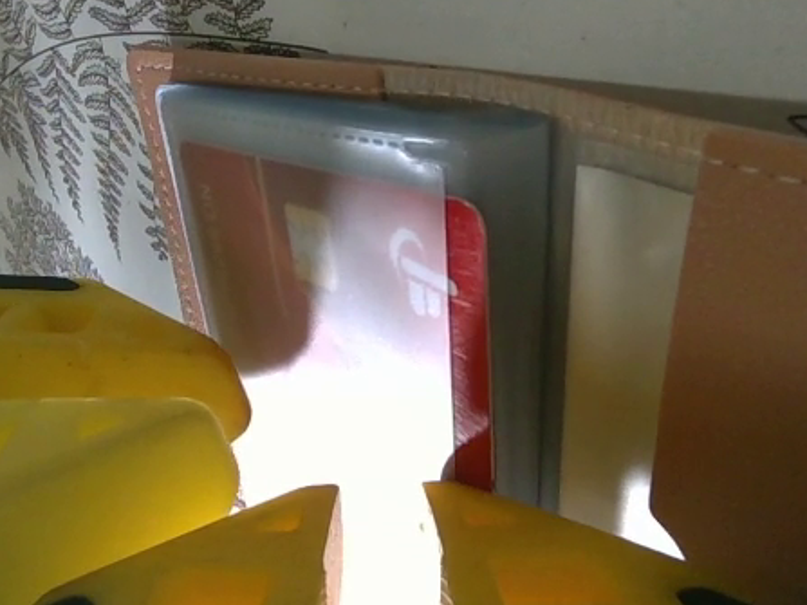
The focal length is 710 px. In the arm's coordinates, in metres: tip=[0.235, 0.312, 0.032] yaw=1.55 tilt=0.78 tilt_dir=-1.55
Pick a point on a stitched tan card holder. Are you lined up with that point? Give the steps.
Stitched tan card holder: at (795, 454)
Where the gripper would land if it went straight down: (411, 492)
Error right in the picture ≈ 0.040 m
Error up in the picture ≈ 0.029 m
Picture right, in the arm's axes = (cos(yaw), sin(yaw)) = (cos(1.55), sin(1.55)) = (0.021, 1.000)
Picture up, in the arm's axes = (-sin(yaw), cos(yaw)) = (-1.000, 0.021)
Move = error right * picture right + error up * picture up = 0.040 * (0.021, 1.000) + 0.029 * (-1.000, 0.021) = (-0.028, 0.041) m
Target = tip + move = (0.235, 0.312) + (-0.028, 0.041) = (0.207, 0.353) m
Distance to move = sqrt((-0.028)^2 + 0.041^2) = 0.050 m
Lined up (within 0.02 m)? 0.050 >= 0.02, so no
